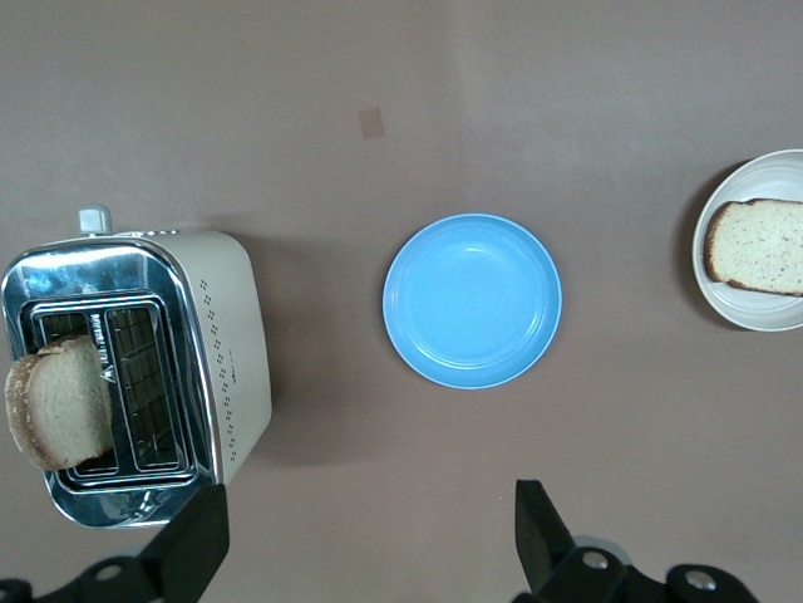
**A puck slides from the toaster horizontally toward the left border of the image. Will it go over the image's central vertical line?**
No

**Would swinging the camera right bring the toaster closer to the middle of the image?**
No

